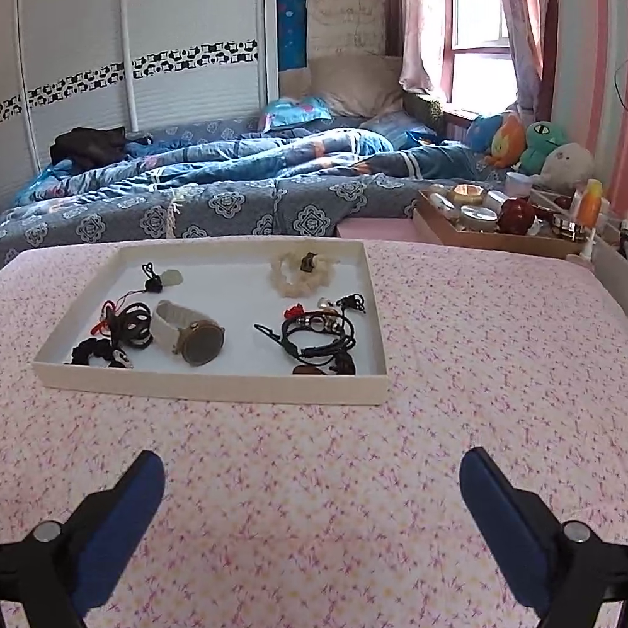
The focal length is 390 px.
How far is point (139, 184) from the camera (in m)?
1.400
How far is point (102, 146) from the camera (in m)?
1.916
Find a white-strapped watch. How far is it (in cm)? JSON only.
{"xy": [184, 332], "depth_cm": 32.4}
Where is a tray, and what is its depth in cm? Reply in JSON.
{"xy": [226, 274], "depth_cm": 47.5}
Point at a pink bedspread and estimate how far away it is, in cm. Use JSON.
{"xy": [314, 584], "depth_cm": 20.2}
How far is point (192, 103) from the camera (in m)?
2.260
